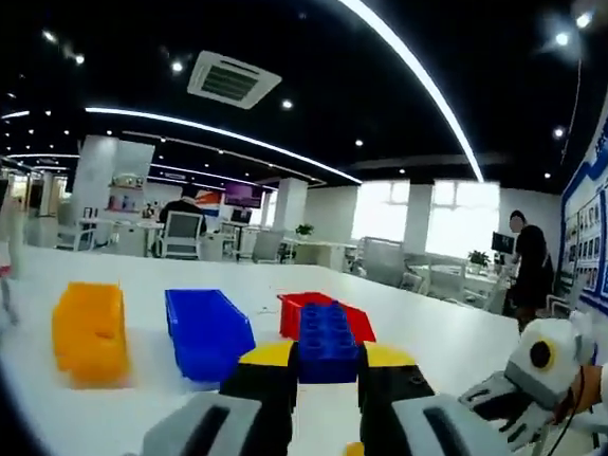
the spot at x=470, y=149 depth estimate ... 2.535 m
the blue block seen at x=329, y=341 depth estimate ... 0.111 m
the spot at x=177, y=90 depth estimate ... 2.390 m
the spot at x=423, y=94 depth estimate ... 2.117 m
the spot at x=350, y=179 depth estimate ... 5.450 m
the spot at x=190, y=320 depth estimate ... 0.339 m
